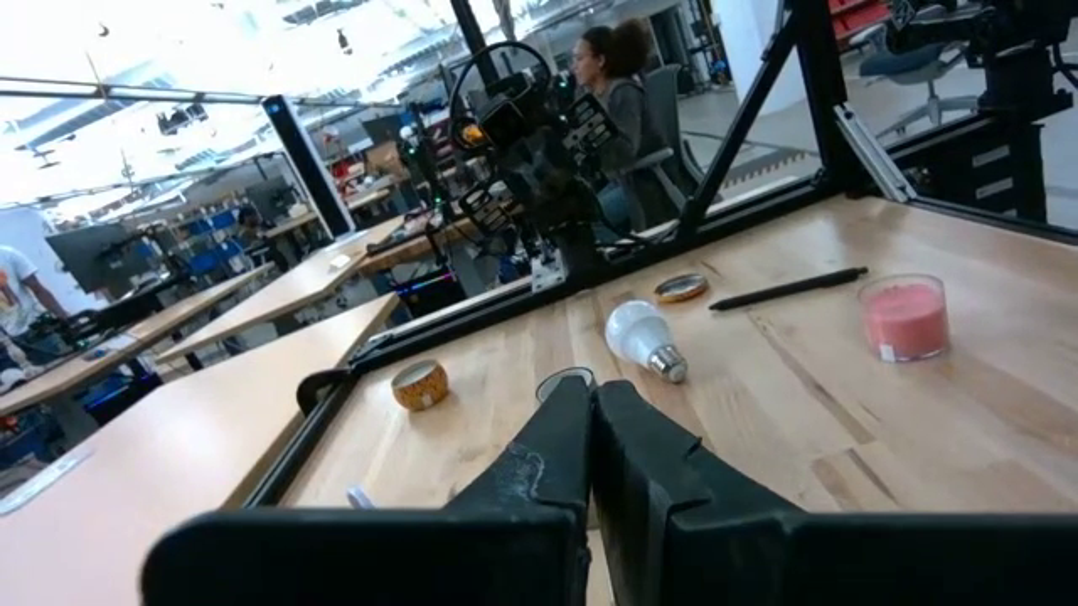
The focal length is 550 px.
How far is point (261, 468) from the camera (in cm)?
71.5
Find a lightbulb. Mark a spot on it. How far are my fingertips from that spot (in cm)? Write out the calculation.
Where the fingertips would meet: pixel (593, 403), depth: about 11.0 cm
Lightbulb: pixel (637, 330), depth: about 47.8 cm
Forward = object depth - fingertip depth = 47.8 - 11.0 = 36.8 cm
Right of the fingertips: about 7.3 cm
Down from the fingertips: about 0.0 cm
Straight-line distance = sqrt(forward^2 + right^2 + down^2) = sqrt(36.8^2 + 7.3^2 + 0.0^2) = 37.5 cm
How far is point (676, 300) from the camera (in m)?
0.602
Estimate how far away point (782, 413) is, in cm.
37.2
